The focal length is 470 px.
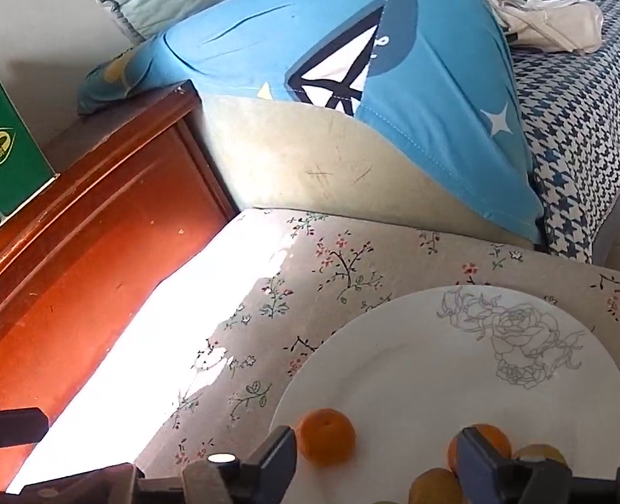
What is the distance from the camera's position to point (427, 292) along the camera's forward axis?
30.2cm

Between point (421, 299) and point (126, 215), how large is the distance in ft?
0.971

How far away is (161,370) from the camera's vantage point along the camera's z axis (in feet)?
1.257

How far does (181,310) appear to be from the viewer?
433 millimetres

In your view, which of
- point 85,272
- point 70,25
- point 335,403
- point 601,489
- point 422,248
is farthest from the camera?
point 70,25

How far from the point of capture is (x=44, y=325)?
0.391 meters

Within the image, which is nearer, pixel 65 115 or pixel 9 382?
pixel 9 382

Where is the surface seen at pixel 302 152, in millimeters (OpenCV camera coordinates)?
(-8, -87, 410)

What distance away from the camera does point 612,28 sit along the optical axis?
595 mm

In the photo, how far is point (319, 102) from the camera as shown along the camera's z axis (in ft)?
1.143

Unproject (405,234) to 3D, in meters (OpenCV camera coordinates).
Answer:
(0.075, -0.014, 0.369)

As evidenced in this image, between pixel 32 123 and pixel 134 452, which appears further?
pixel 32 123

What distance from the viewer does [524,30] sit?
45.5 centimetres

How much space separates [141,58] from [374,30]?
31.5cm

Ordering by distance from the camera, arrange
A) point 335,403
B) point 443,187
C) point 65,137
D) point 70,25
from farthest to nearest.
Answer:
1. point 70,25
2. point 65,137
3. point 443,187
4. point 335,403

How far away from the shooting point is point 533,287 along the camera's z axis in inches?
11.10

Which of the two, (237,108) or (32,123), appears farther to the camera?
(32,123)

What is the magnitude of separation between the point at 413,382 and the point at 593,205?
296 mm

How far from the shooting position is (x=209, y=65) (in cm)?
40.6

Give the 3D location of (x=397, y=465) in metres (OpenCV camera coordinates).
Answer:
(0.045, 0.113, 0.232)

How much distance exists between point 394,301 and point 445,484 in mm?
138

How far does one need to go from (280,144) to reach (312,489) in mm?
294

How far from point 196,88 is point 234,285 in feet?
0.665
